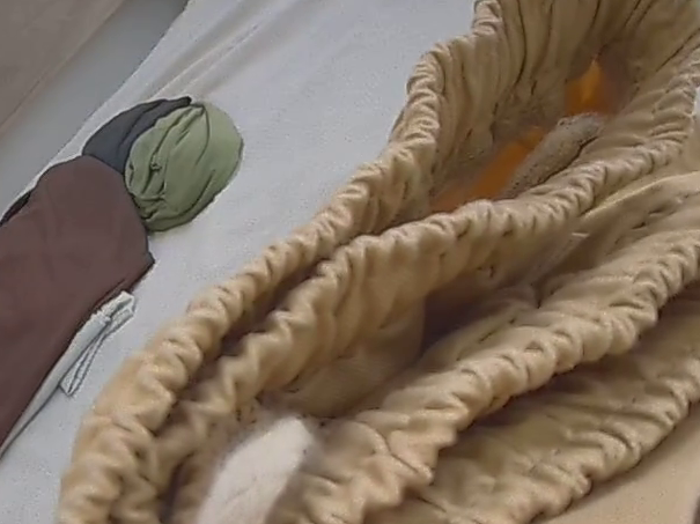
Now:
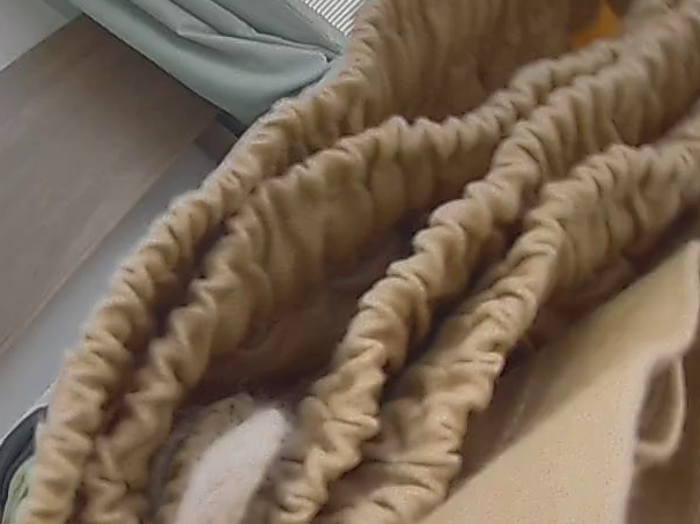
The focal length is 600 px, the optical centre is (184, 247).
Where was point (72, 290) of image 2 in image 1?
[97, 44]
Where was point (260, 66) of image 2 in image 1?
out of view
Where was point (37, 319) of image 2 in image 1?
[63, 69]
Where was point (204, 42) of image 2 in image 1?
out of view
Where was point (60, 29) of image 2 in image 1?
out of view
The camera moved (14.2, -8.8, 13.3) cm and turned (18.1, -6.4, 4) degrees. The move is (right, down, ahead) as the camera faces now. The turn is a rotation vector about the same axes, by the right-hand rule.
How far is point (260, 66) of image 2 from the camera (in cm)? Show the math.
In image 1: out of view, so can't triangulate
Depth ≈ 112.9 cm
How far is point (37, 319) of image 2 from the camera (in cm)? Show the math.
In image 1: (63, 69)
Lens distortion: small
Corrected for the turn = (63, 69) rotated by (-18.1, 6.4, -4) degrees = (130, 271)
Disparity in x = 130 − 37 = 93 px
Pixels from centre = 130 − 184 = -54 px
Depth = (focal length × move right − pixels from centre × move ahead) / disparity = (600 × 14.2 − (-54) × 13.3) / 93 = (8520 − (-718.2)) / 93 = 9238.2 / 93 = 99.3 cm
